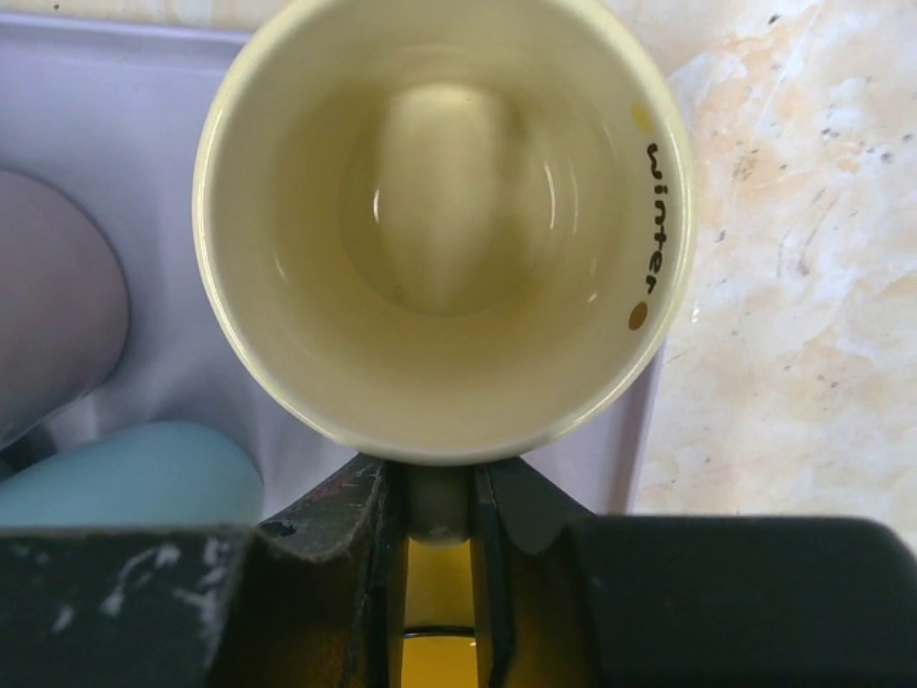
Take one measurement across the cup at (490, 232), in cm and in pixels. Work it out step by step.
True span ≈ 8.2 cm
Edge pixels: (195, 232), (694, 232)
Span in pixels = 694 - 195 = 499 px
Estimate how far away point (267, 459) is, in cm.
21.0
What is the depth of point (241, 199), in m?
0.100
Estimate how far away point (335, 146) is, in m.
0.127
